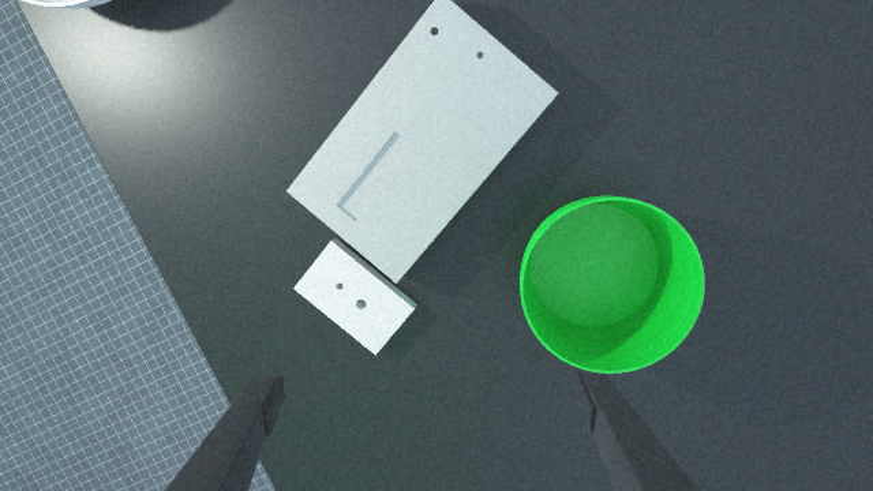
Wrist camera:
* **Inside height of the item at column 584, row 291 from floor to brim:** 0.07 m
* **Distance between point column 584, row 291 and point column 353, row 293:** 0.17 m
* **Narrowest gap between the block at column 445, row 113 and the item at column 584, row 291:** 0.05 m
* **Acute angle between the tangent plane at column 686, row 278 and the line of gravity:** 5 degrees
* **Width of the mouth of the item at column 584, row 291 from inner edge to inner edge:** 0.11 m
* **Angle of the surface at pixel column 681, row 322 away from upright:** 3 degrees
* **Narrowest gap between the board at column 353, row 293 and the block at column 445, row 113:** 0.01 m
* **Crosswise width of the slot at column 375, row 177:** 0.02 m
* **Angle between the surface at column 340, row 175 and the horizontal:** 0 degrees
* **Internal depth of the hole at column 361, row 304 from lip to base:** 0.01 m
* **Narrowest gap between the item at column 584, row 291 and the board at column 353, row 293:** 0.08 m
